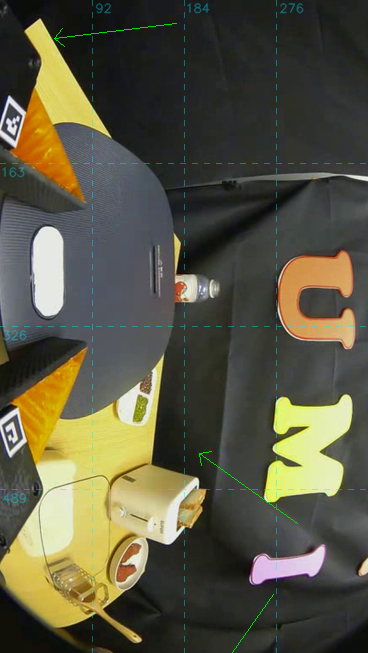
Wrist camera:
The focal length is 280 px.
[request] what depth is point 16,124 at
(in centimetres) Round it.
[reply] approx. 5 cm
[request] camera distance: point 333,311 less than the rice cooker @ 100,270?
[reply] no
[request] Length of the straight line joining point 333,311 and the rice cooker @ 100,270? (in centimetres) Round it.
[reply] approx. 80 cm
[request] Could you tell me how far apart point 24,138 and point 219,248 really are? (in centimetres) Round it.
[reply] approx. 82 cm
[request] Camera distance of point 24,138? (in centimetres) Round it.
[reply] approx. 7 cm
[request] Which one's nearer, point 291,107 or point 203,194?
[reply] point 291,107
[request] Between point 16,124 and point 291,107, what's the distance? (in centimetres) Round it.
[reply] approx. 87 cm
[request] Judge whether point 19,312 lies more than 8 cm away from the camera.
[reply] yes
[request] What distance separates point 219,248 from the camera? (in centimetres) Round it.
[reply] approx. 84 cm
